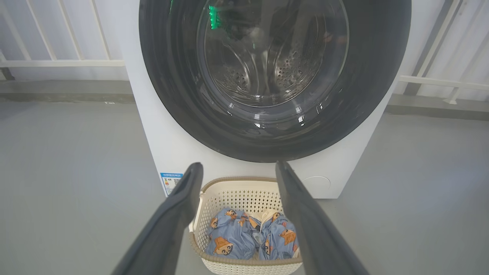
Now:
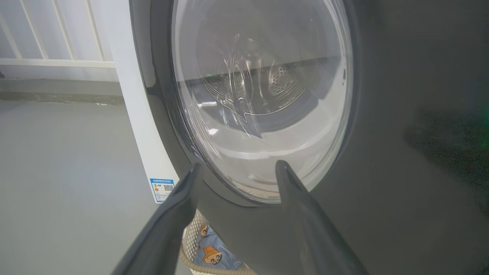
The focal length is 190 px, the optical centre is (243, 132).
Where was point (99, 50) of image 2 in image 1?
[105, 49]
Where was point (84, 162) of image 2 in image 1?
[96, 159]
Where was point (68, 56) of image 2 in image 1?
[75, 56]
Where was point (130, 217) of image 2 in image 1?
[142, 211]
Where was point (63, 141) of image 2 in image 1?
[75, 139]
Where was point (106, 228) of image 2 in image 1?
[119, 222]
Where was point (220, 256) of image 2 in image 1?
[231, 247]
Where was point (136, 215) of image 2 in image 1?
[148, 209]
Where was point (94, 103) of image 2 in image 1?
[102, 102]
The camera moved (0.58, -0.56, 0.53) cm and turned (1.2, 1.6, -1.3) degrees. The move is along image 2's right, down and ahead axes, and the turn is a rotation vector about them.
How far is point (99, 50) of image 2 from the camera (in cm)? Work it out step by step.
Same point in image 1: (105, 49)
Lens distortion: small
Corrected for the turn = (105, 49) rotated by (-1.2, -1.6, 1.3) degrees = (100, 49)
Disparity in x = 100 - 99 = 1 px, too small to triangulate
Depth by eye: about 103.6 cm
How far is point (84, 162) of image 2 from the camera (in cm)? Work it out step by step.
Same point in image 1: (96, 159)
Lens distortion: small
Corrected for the turn = (96, 159) rotated by (-1.2, -1.6, 1.3) degrees = (86, 160)
Disparity in x = 86 - 84 = 2 px, too small to triangulate
Depth by eye: about 74.3 cm
